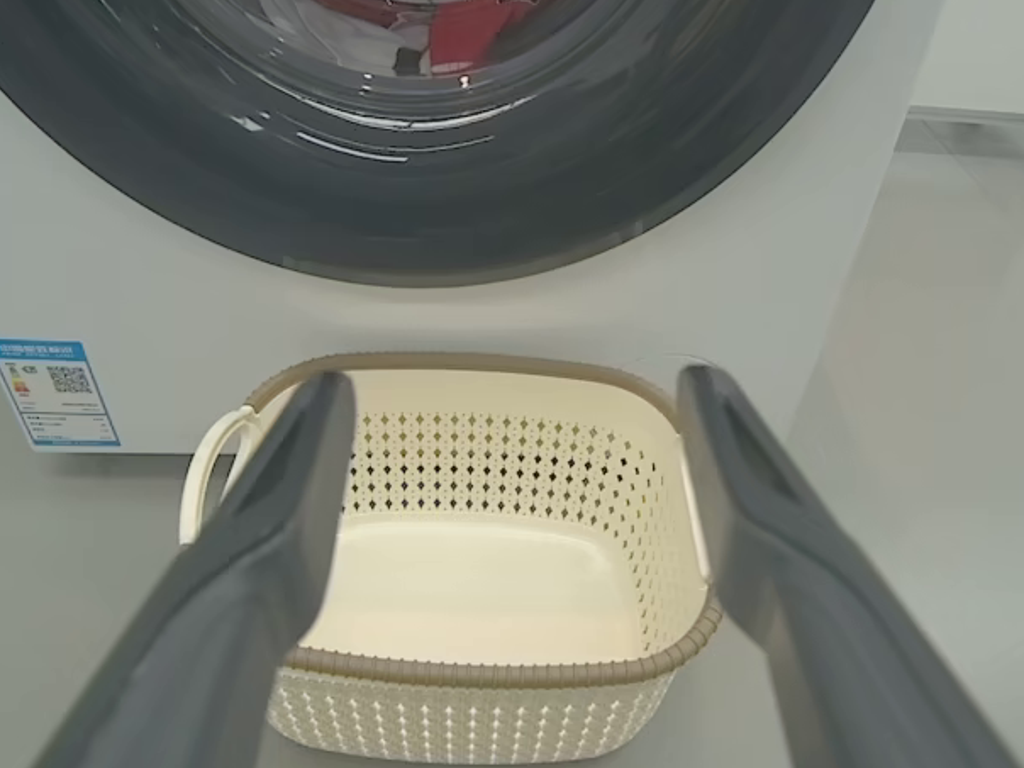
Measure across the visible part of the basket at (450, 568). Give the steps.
Actual size ≈ 24.1 cm
Edges: (450, 356), (450, 762)
Size in the image = 762 - 356 = 406 px
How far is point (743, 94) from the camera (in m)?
0.414
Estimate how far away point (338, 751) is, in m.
0.455
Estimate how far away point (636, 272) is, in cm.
53.2
